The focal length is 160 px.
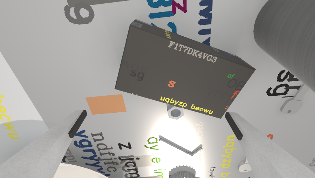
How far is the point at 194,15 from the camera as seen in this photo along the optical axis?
123 mm

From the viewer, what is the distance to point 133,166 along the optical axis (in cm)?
21.9

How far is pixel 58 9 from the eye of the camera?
120mm

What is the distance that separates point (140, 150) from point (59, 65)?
0.137m

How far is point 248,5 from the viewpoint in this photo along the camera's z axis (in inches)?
4.70

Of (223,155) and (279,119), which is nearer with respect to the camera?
(279,119)

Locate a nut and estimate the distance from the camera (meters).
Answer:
[174, 114], 0.168 meters

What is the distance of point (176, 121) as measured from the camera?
0.583 feet

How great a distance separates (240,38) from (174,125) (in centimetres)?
11.2

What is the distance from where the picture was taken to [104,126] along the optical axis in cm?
18.2

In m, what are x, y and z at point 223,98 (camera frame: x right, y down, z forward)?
(0.053, 0.007, 0.124)

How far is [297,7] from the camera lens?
0.085m

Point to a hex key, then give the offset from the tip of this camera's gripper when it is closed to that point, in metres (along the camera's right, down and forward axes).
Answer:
[180, 149], offset (0.031, 0.061, 0.091)

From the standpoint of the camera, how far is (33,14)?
0.121 m

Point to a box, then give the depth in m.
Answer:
(180, 71), 0.112 m

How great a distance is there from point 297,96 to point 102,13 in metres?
0.202

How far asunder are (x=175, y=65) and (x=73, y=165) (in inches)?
6.54

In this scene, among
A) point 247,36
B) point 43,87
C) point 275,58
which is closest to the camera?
point 275,58

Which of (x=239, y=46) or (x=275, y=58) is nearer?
(x=275, y=58)

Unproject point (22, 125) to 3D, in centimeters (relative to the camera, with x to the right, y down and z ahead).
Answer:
(-15.7, 4.2, 18.0)
